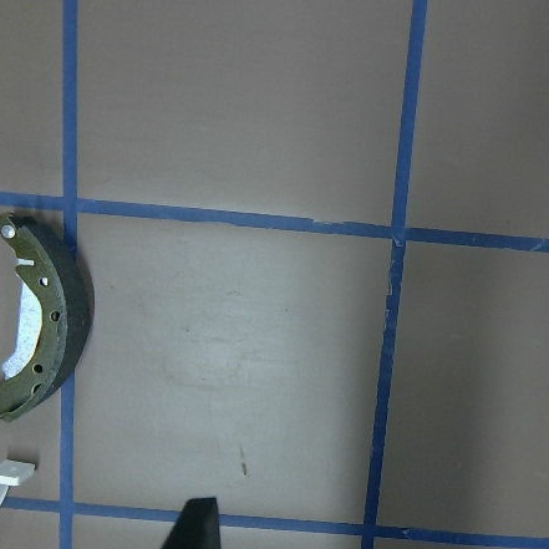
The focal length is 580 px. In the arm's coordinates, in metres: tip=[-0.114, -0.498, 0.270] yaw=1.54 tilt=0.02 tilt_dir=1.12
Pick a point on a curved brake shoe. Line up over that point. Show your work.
Curved brake shoe: at (46, 270)
Going straight down, the gripper lands at: (360, 333)
Gap right in the picture ≈ -0.216 m
Gap up in the picture ≈ 0.053 m
Picture right, in the arm's axes = (cos(yaw), sin(yaw)) = (cos(1.54), sin(1.54)) = (0.031, 1.000)
Picture up, in the arm's axes = (-sin(yaw), cos(yaw)) = (-1.000, 0.031)
Move = gap right × picture right + gap up × picture up = -0.216 × (0.031, 1.000) + 0.053 × (-1.000, 0.031) = (-0.060, -0.214) m
Goal = tip + move = (-0.114, -0.498) + (-0.060, -0.214) = (-0.174, -0.712) m
Length of the move = √((-0.060)² + (-0.214)²) = 0.222 m
Lined up to begin with (within 0.02 m)? 0.222 ≥ 0.02, so no
